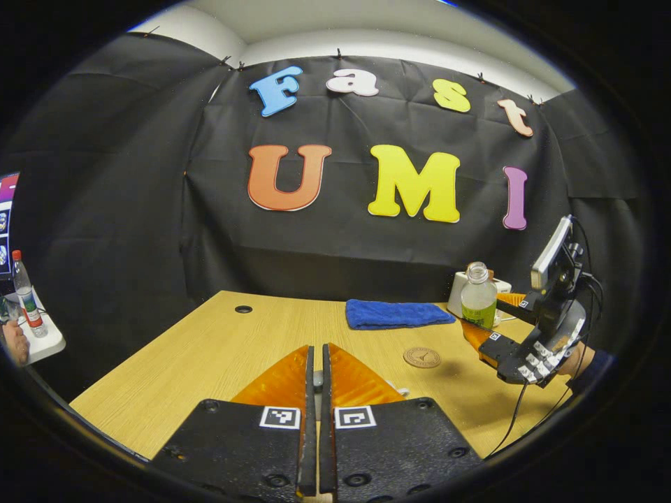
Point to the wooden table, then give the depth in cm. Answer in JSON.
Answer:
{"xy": [205, 355], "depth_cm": 33.3}

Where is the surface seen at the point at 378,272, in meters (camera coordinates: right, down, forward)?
(0.141, 0.076, 0.716)

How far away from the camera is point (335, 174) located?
28.35 inches

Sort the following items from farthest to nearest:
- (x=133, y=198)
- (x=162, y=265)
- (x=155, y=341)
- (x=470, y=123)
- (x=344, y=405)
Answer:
(x=470, y=123) → (x=162, y=265) → (x=133, y=198) → (x=155, y=341) → (x=344, y=405)

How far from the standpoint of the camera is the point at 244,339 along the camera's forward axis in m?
0.43

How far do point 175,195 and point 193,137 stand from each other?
312mm

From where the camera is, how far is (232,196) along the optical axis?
0.72 metres

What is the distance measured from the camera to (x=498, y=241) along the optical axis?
2.270 feet

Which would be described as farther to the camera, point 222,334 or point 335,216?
point 335,216

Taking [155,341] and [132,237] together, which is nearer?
[155,341]

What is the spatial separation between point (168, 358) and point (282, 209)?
60.1cm

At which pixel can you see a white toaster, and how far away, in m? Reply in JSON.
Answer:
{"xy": [456, 290], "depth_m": 0.658}

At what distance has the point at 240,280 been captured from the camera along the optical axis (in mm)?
744

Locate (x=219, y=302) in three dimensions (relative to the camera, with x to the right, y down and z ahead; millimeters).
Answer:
(-356, 181, 609)

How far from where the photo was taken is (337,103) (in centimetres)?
71.4

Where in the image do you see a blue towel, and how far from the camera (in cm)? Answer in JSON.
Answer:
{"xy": [397, 314], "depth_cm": 59.1}

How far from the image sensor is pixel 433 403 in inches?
2.46

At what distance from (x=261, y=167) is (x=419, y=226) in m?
0.60

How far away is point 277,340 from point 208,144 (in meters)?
0.85

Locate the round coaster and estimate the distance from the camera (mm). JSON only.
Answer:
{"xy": [422, 358], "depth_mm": 403}

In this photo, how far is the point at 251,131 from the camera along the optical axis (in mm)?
723
